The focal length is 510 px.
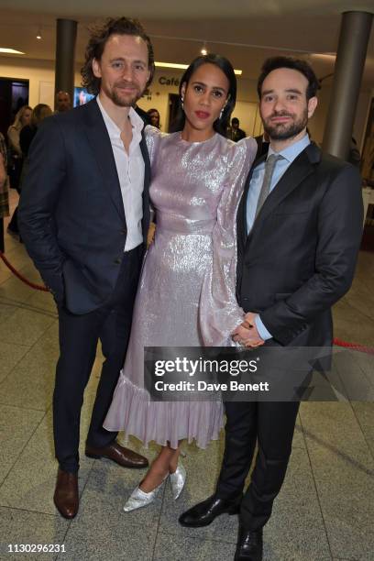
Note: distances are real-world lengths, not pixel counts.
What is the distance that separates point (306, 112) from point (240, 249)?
22.2 inches

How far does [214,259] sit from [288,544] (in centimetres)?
131

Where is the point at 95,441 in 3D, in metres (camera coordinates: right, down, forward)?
(-0.48, 0.85, 2.71)

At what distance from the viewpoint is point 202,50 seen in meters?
11.3

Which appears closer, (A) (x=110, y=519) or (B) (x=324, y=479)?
(A) (x=110, y=519)

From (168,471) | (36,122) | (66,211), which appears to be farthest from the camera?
(36,122)

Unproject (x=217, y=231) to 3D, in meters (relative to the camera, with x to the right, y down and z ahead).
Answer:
(0.12, -0.20, 2.09)

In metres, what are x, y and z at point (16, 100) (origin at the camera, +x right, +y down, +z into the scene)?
(-6.05, -6.41, 18.27)

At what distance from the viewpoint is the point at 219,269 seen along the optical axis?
207cm

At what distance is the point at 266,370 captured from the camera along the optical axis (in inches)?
79.0

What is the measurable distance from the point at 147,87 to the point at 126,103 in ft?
0.74

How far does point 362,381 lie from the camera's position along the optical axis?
13.2 feet

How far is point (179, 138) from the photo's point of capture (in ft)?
7.28

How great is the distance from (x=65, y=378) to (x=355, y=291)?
5.13 meters

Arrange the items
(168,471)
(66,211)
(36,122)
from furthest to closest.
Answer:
(36,122), (168,471), (66,211)

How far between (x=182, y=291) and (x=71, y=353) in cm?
58

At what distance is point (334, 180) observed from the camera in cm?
173

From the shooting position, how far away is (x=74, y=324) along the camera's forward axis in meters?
2.22

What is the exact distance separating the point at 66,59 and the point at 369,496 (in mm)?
9896

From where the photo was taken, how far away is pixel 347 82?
25.2ft

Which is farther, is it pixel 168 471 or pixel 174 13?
pixel 174 13

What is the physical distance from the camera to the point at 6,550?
6.68 feet

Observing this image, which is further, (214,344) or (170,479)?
(170,479)
